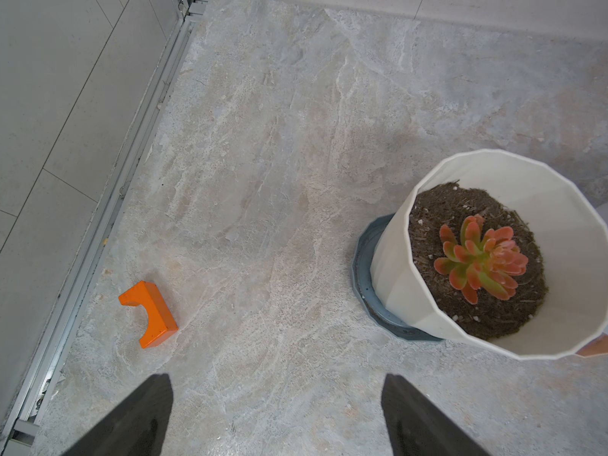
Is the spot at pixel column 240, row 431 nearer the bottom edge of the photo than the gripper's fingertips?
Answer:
Yes.
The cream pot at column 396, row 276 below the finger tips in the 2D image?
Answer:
No.
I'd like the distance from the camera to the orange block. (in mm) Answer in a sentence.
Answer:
By my estimate, the orange block is 264 mm from the camera.
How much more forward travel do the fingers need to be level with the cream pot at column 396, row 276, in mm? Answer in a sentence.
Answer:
Ignoring sideways offset, the cream pot is ahead of the fingertips along the gripper's pointing direction by 100 mm.
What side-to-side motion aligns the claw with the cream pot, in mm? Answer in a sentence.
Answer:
Lining my fingers up with the cream pot takes a sideways move of 91 mm to the right.
